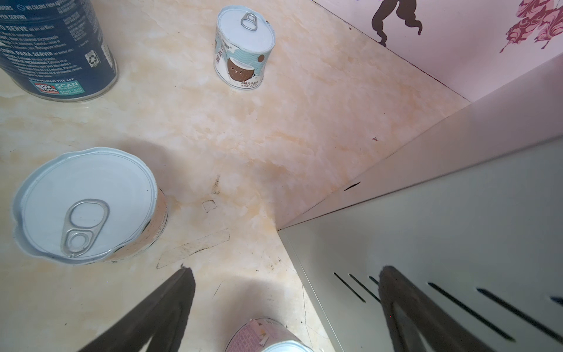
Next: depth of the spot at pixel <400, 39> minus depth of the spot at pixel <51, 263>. 379 millimeters farther.
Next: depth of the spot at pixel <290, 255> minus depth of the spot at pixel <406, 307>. 150 millimeters farther.
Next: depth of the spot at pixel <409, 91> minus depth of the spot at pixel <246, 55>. 238 millimeters farther.
